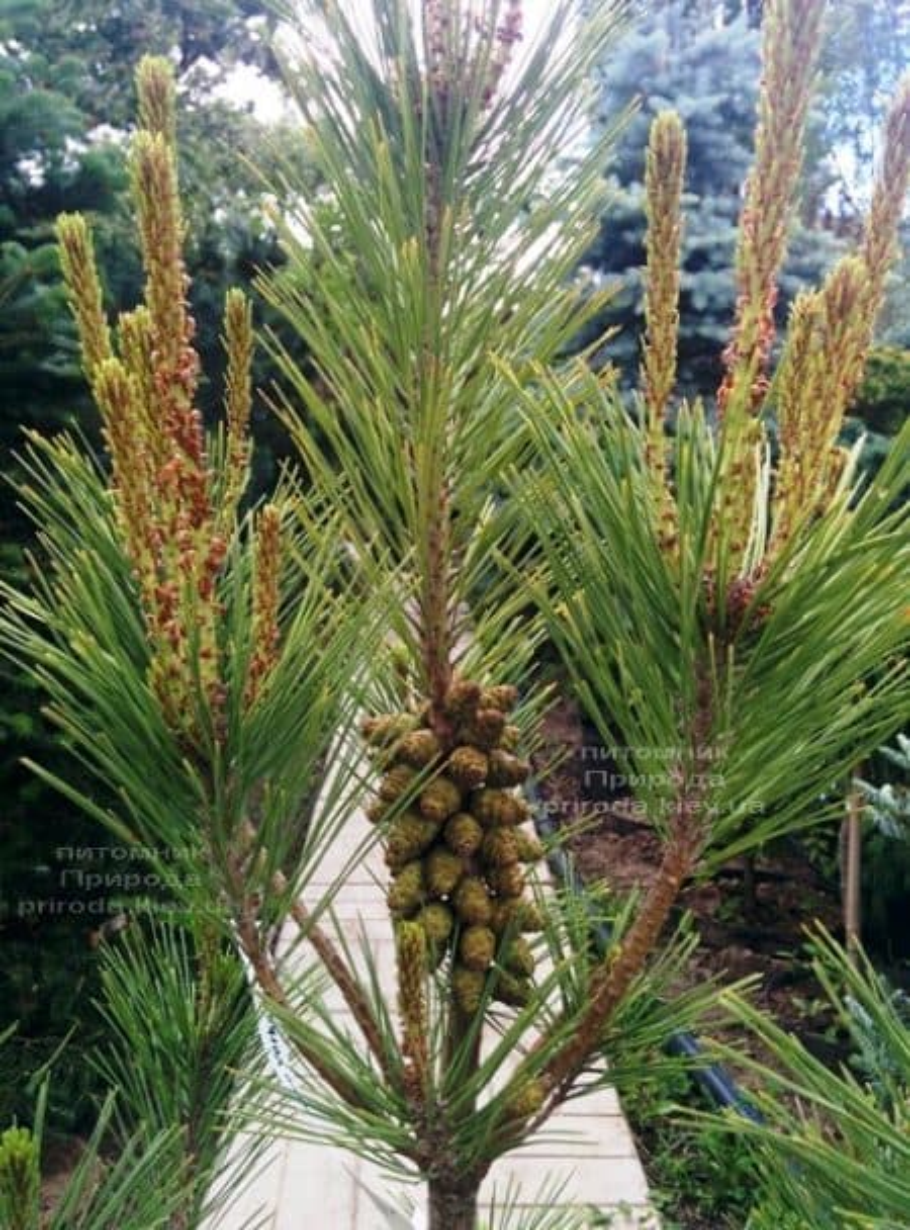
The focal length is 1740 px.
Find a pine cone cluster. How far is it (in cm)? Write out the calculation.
Position in the image: (460, 838)
Endpoints: (451, 688), (480, 1004)
Size in the image = sqrt((480 - 451)^2 + (1004 - 688)^2) = 317 px
Physical size ≈ 20.0 cm
Distance = focal length * physical size / size in the image = 1740 * 20.0 / 317 = 109.8 cm
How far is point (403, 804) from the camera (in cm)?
106.9
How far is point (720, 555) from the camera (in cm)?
98.9
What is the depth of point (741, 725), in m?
1.035
